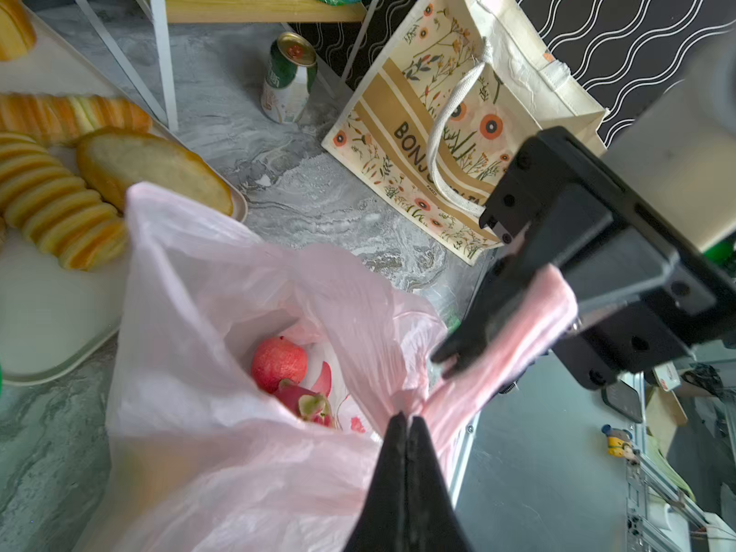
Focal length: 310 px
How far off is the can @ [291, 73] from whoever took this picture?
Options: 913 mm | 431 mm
431 mm
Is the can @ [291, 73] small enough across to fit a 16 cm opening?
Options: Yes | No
Yes
